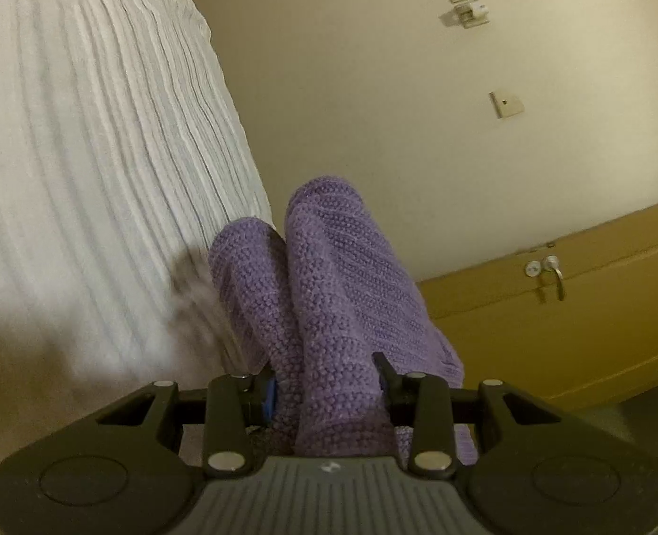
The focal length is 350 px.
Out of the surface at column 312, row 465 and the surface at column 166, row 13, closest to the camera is the surface at column 312, row 465.
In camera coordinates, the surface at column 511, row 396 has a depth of 8cm.
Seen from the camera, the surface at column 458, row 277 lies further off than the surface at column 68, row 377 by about 107cm.
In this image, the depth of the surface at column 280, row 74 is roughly 115cm.
